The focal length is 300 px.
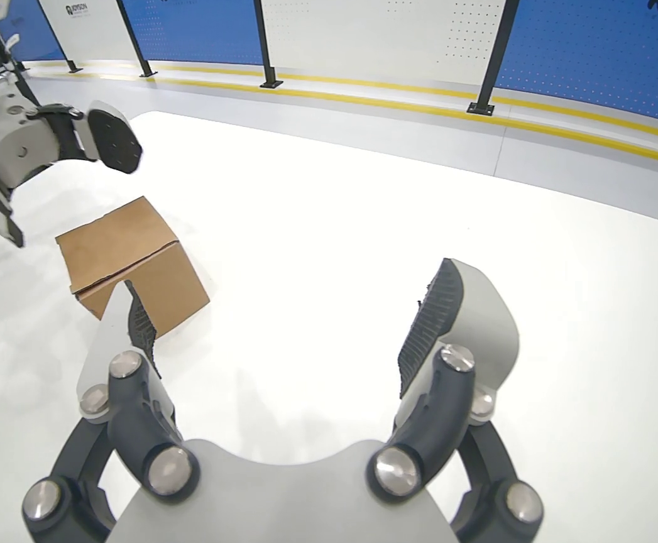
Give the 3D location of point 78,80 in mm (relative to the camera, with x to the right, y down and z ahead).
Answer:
(-2648, -1998, 2768)

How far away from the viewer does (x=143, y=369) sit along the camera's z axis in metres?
0.08

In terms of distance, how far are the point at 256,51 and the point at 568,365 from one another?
2.58m

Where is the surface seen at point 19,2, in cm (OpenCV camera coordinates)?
(-333.1, -292.1, 256.1)

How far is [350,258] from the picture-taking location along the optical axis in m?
0.31

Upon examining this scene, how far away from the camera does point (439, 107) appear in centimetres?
184.0

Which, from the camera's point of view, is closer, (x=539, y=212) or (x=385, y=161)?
(x=539, y=212)

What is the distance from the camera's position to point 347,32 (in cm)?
178.1

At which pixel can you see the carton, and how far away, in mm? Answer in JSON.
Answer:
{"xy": [137, 259], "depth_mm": 205}

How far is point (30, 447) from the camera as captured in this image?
0.663 feet

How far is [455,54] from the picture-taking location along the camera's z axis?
167.2cm

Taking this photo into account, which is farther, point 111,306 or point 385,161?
point 385,161

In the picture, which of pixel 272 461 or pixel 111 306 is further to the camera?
pixel 272 461

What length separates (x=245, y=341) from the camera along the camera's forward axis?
0.26 metres

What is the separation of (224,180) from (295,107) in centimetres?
182.1

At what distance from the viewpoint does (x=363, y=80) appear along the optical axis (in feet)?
6.82

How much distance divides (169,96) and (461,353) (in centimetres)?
290.1

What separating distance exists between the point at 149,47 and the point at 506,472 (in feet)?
11.36
